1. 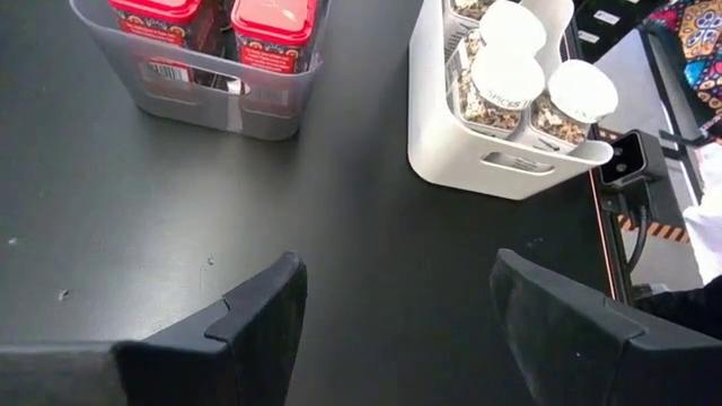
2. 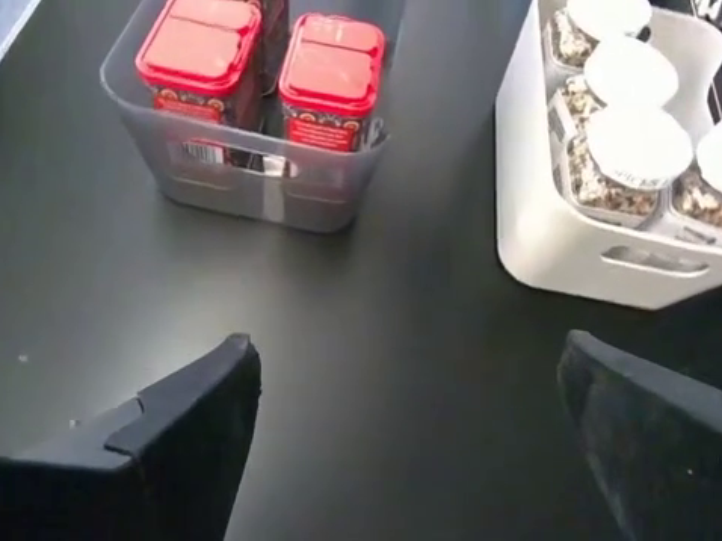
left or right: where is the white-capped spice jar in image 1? right
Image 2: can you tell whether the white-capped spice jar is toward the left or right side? right
